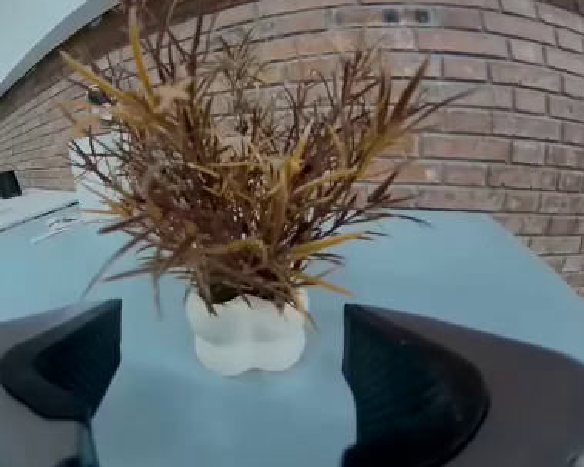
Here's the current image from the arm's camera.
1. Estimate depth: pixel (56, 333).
3.6cm
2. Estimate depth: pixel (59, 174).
72.4cm
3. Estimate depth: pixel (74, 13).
30.3cm
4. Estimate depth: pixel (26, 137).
67.9cm
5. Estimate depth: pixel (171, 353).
18.8cm
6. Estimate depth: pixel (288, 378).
18.5cm
